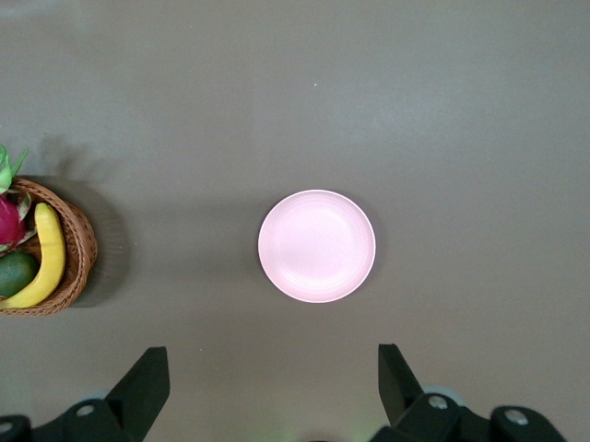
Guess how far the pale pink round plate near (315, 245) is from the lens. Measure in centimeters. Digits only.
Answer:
61.0
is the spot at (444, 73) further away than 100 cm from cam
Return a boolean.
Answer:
false
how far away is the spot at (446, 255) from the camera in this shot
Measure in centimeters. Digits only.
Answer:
60.5
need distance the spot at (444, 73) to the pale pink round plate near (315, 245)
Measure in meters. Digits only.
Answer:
0.340
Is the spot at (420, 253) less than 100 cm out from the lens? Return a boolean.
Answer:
true
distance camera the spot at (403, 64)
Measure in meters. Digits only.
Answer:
0.552
